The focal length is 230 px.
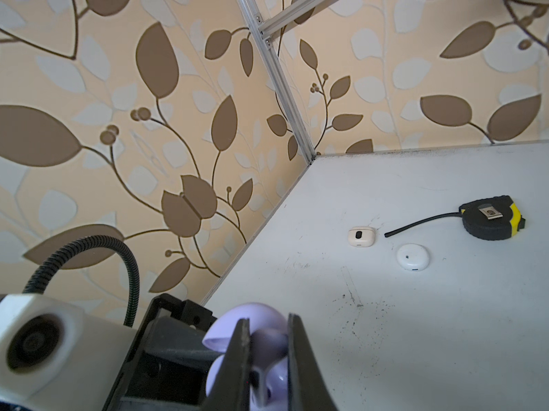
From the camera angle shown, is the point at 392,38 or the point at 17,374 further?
the point at 392,38

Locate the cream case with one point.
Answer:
[361,236]

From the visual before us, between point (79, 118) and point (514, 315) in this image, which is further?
point (79, 118)

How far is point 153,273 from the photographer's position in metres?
0.561

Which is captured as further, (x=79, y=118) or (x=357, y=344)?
(x=79, y=118)

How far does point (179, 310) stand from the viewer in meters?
0.181

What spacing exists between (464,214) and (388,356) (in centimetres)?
26.0

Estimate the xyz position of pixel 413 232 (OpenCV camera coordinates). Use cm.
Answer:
(27.3, 5.0, 46.5)

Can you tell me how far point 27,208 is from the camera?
39.8 centimetres

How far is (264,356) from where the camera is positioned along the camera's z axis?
72mm

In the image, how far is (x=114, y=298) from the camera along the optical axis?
510mm

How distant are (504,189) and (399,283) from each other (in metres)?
0.267

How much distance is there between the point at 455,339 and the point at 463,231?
0.605 ft

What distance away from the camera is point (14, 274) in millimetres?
396

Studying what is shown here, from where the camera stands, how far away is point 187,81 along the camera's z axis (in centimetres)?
57.2

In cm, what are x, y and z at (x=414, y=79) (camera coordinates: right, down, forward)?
(33.4, -28.3, 55.7)

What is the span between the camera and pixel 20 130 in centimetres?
38.2

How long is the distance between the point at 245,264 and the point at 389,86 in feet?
1.886

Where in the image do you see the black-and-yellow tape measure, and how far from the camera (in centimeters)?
(491, 222), 38.0 centimeters

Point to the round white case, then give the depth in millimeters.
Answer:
(413, 257), 412 millimeters
